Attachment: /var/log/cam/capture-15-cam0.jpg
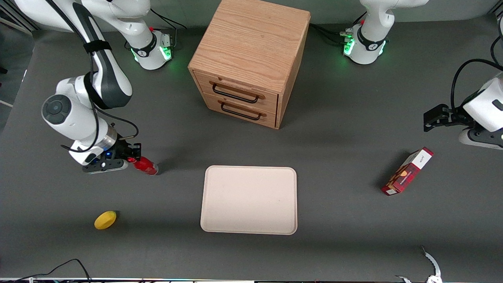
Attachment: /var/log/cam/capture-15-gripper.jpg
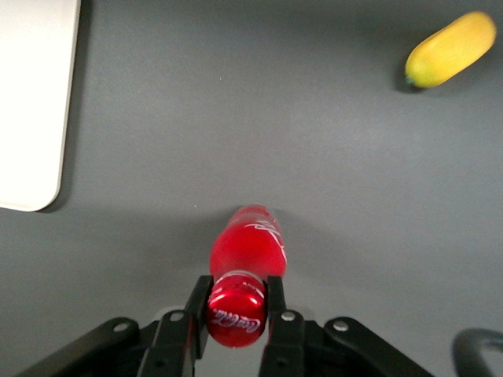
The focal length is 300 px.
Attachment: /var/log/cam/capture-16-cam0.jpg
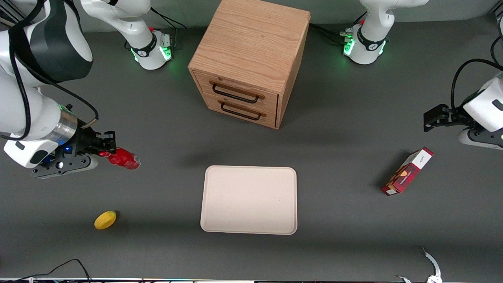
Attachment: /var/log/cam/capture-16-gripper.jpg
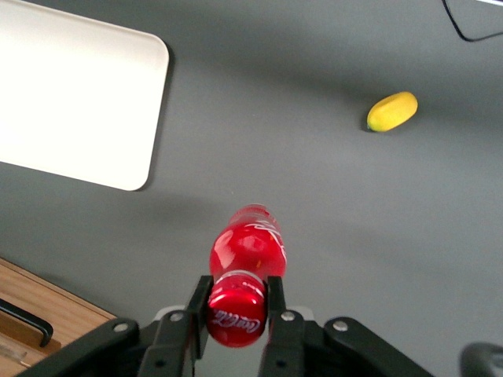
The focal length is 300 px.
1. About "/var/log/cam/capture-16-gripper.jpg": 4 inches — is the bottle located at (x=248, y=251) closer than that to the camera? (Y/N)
N
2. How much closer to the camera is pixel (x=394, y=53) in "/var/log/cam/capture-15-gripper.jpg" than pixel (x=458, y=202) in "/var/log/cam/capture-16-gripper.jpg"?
9.3 inches
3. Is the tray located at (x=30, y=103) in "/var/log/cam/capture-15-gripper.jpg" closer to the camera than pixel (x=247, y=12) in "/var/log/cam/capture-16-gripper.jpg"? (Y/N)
Y
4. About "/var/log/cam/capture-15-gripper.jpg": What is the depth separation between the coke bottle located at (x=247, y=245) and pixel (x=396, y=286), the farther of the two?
6.5 inches
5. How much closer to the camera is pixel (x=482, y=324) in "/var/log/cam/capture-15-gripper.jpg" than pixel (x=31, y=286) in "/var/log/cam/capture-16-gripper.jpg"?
7.5 inches
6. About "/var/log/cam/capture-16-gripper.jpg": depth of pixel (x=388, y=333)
23.8 inches
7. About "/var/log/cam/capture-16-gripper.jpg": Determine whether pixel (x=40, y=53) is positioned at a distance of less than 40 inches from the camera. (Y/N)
Y
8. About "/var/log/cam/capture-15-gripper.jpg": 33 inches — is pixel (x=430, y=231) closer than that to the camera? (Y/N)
Y
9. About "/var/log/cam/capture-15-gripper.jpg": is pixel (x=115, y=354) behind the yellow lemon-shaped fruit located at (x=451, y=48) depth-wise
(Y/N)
N
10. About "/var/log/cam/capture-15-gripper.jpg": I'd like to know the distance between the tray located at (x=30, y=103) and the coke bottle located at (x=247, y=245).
12.2 inches
